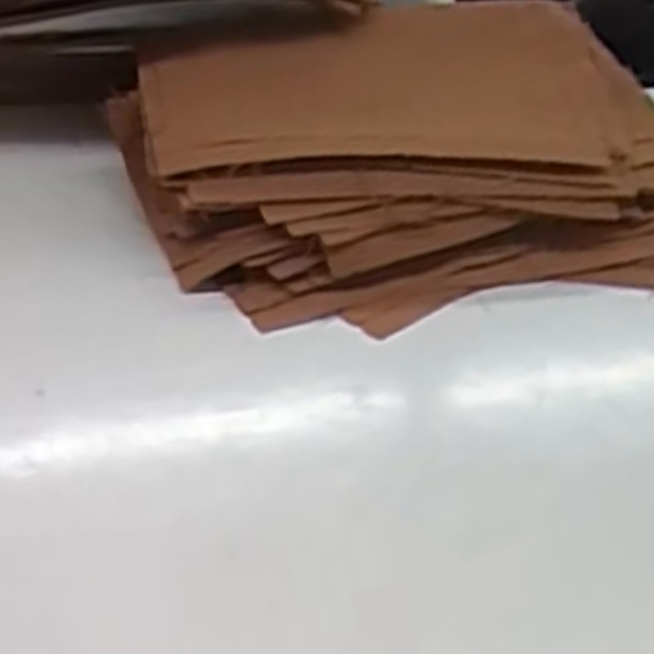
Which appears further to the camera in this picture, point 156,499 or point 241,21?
point 241,21

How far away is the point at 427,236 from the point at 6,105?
0.762ft

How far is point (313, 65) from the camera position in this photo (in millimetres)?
503

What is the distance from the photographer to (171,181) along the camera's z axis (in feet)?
1.505

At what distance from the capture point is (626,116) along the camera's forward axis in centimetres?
53.1

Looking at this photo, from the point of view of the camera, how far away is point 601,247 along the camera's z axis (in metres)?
0.507

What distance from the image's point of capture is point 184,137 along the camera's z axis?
0.467 metres

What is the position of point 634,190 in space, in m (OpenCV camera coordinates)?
(0.142, -0.063, 0.512)

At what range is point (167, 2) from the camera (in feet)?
1.709

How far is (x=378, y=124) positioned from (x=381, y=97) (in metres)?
0.015

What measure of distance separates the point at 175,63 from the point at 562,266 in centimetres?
19.9

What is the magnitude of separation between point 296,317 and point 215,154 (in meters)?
0.077

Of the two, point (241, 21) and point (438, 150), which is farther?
point (241, 21)

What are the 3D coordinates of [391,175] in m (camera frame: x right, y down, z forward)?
(0.028, -0.065, 0.474)

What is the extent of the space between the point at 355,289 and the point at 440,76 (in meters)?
0.112

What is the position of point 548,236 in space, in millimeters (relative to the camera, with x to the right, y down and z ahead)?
(100, -41, 498)

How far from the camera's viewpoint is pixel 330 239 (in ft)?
1.517

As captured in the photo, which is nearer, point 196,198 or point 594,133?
point 196,198

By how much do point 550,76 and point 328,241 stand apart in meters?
0.144

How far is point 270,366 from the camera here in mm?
455

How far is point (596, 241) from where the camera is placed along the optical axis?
1.661 ft
